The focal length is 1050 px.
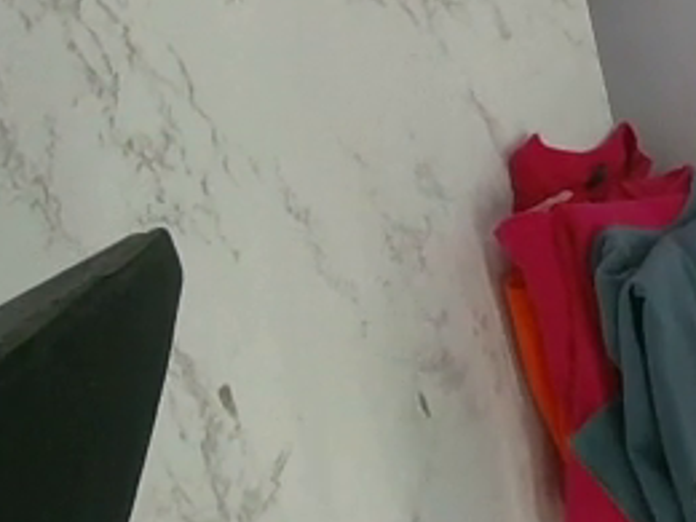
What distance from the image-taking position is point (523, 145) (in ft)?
2.176

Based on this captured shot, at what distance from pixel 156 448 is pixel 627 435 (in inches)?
9.77

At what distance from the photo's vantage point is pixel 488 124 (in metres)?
0.641

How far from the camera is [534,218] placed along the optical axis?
573 mm

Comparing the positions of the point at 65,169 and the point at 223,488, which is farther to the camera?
the point at 223,488

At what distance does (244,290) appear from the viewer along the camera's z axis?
1.560 feet

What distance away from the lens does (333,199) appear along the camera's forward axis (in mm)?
527

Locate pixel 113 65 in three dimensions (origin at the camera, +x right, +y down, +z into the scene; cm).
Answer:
(-9.6, -8.2, 44.3)

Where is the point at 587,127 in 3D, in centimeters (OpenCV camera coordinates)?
(17.1, -9.5, 73.3)

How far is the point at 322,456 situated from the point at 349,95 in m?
0.183

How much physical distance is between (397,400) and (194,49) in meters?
0.198

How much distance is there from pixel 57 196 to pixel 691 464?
336 millimetres

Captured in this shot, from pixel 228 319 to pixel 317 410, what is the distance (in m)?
0.063

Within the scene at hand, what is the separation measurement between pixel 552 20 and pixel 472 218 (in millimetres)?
199

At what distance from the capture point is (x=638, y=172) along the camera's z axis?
757 mm

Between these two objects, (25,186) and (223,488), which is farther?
(223,488)

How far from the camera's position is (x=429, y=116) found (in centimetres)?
59.6

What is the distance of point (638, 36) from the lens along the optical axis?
825mm

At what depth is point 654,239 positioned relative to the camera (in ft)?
1.963

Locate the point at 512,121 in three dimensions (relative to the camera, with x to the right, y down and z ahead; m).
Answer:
(0.106, -0.089, 0.663)
